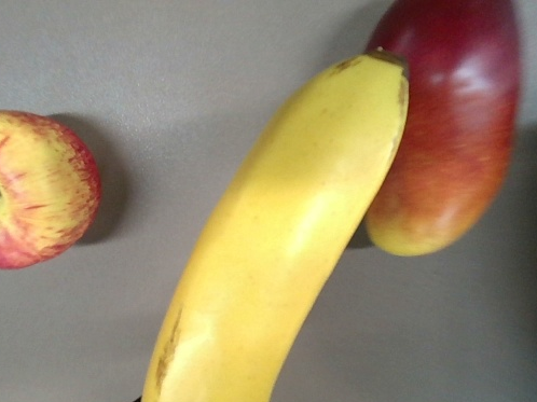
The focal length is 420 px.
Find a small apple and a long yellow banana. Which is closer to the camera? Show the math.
Small apple: pixel (4, 189), depth ≈ 17.1 cm
Long yellow banana: pixel (258, 292), depth ≈ 10.6 cm
Depths: 10.6 < 17.1
Answer: long yellow banana
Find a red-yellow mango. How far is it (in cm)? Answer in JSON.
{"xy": [446, 130], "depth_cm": 16.6}
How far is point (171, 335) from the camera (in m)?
0.112
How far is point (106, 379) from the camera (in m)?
0.273
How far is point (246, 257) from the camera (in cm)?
10.5
